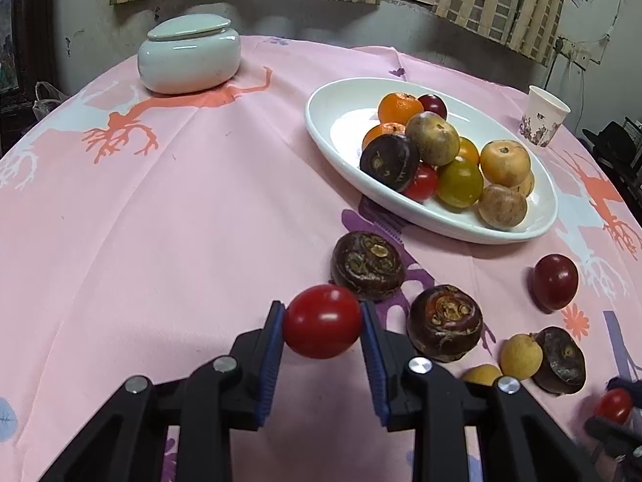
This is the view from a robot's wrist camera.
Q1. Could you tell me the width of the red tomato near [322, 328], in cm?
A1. 3.0 cm.

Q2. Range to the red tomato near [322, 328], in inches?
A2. 4.0 in.

